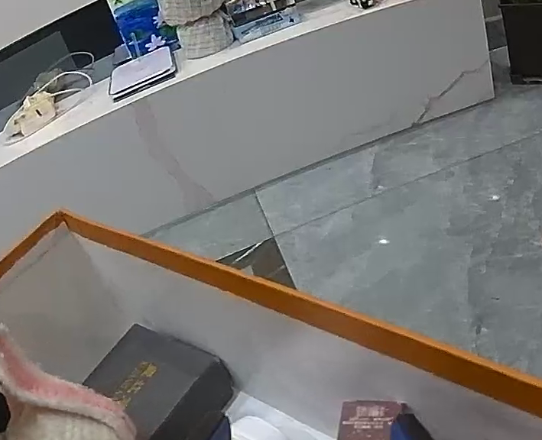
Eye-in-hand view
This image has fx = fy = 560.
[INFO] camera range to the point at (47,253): 0.322 metres
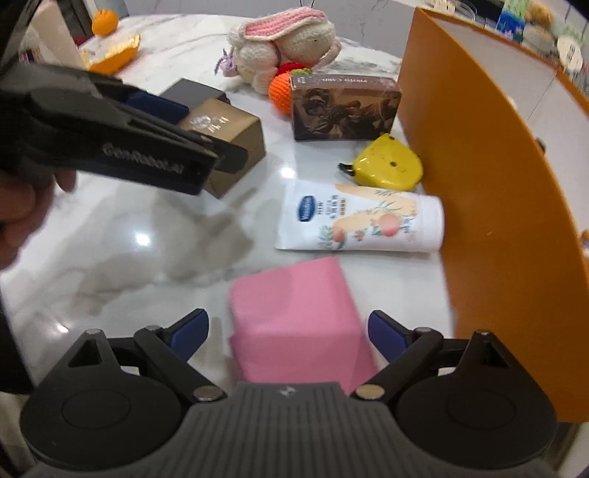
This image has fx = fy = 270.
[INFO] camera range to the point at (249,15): 1.118 metres
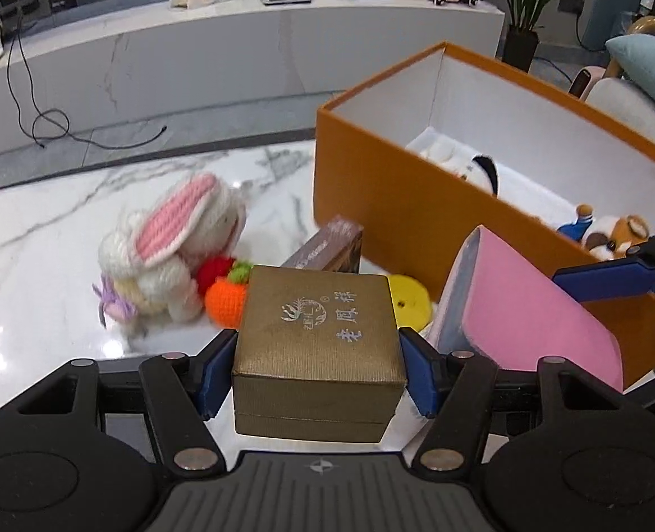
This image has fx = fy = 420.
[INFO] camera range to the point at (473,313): 0.142 metres
